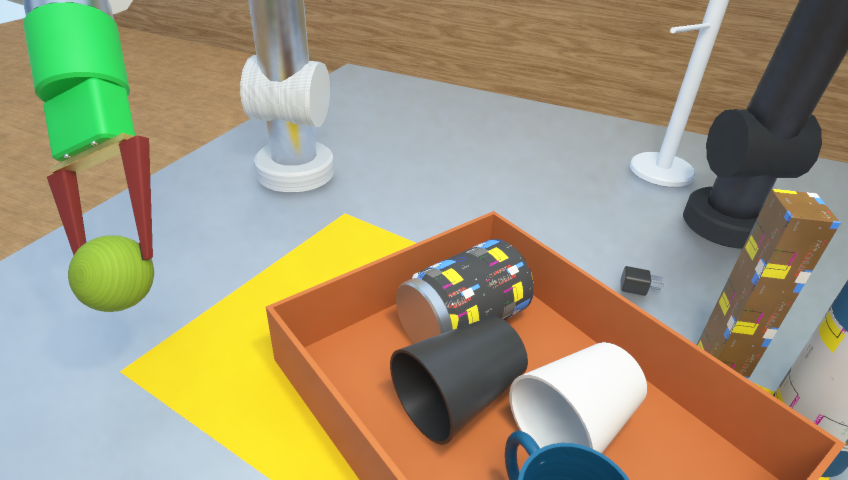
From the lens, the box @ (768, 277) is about 47.6 cm away.
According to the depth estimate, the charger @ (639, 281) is 66.9 cm from the camera.
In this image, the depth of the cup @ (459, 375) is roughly 46.2 cm.
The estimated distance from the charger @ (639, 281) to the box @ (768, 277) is 19.7 cm.
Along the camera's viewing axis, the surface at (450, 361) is 46.6 cm out.
